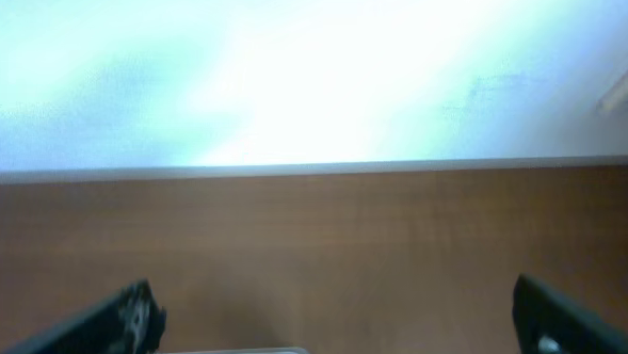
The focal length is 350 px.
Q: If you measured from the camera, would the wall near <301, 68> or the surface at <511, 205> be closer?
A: Looks like the wall near <301, 68>.
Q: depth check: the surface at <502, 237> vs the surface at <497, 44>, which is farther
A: The surface at <502, 237>, I'd say.
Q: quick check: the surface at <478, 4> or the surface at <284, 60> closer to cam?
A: The surface at <478, 4>, I think.
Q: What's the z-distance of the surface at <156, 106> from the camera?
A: Around 48.9 centimetres.
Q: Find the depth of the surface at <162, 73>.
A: Close to 44.0 centimetres.
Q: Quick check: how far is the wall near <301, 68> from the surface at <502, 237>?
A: Estimated: 39.6 centimetres.
